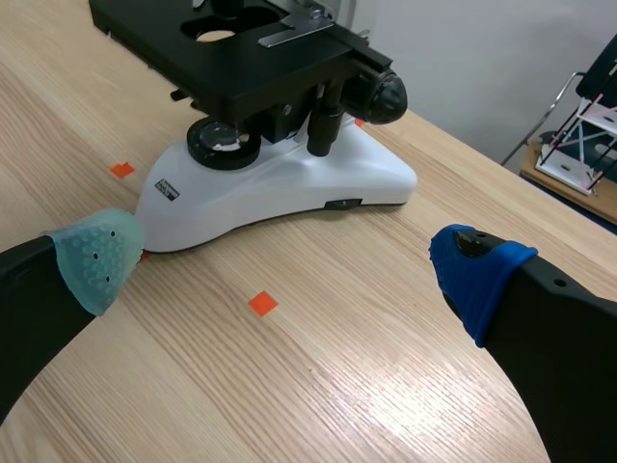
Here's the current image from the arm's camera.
- Pixel [320, 429] from the microscope near [288, 188], distance, in m? Just the number.
= 0.207
- The microscope near [288, 188] and pixel [573, 149]: which is further from the camera?
= pixel [573, 149]
- Tell me the distance from the viewpoint to pixel [126, 185]. (Unit: m) Just the number.
= 0.390
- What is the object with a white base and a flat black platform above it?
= A microscope.
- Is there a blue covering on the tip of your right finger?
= Yes, the tip of the right finger has a blue covering.
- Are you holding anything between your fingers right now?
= No, nothing is gripped.
- does pixel [228, 276] sit further than 0.17 metres away from the lens
(Y/N)
= Y
